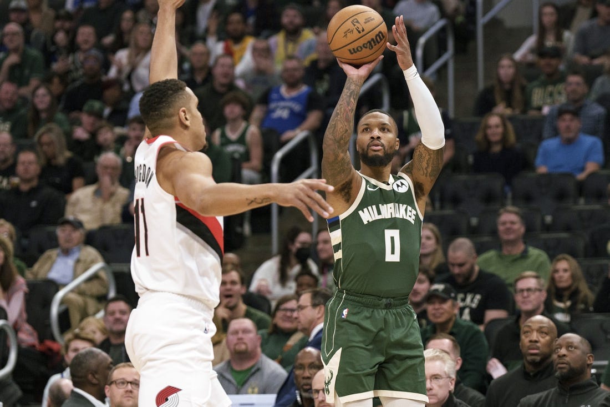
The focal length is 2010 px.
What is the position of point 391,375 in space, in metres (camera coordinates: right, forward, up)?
(0.42, 9.81, -0.84)

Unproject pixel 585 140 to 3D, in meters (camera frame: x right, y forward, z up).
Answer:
(3.07, 22.02, 0.69)

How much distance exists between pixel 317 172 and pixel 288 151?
1156 millimetres

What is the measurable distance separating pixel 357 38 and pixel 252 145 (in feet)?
42.5

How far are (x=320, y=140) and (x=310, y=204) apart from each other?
16737mm

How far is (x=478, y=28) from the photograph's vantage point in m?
27.2

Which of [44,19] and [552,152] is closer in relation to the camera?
[552,152]

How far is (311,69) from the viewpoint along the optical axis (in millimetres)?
26141

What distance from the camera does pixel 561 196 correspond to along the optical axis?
70.7 feet

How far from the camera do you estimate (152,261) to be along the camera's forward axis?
892 centimetres

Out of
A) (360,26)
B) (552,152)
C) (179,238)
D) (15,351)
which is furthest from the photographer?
(552,152)

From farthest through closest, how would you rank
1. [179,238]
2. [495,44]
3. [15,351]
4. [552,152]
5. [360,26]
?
[495,44] → [552,152] → [15,351] → [360,26] → [179,238]

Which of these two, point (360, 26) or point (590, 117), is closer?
point (360, 26)

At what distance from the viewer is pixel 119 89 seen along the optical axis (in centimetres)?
2800

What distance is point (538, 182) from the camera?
21703 mm

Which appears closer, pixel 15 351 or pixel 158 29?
pixel 158 29

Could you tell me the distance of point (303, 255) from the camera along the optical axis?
65.3 ft

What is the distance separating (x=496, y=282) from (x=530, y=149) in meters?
5.54

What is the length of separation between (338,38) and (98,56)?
18.7m

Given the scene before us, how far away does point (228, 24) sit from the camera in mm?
28453

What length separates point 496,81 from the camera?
24969 mm

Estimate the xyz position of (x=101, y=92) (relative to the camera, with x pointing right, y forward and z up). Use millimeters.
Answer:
(-2907, 28672, 1582)

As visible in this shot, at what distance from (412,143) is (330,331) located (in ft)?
42.4
